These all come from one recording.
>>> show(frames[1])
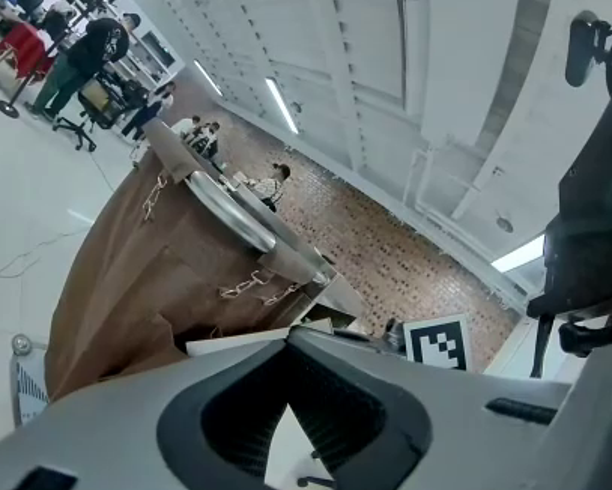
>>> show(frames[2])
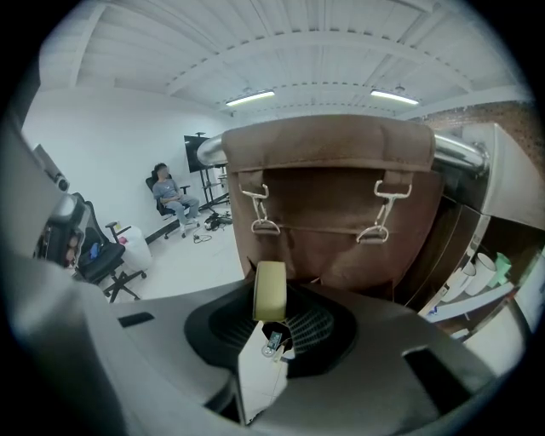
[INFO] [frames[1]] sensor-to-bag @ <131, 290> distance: 0.2 meters
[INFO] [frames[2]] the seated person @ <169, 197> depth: 2.1 meters
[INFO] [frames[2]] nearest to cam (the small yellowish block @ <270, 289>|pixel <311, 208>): The small yellowish block @ <270, 289>
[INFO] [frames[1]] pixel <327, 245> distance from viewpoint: 3.6 meters
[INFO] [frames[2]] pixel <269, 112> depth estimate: 3.8 meters
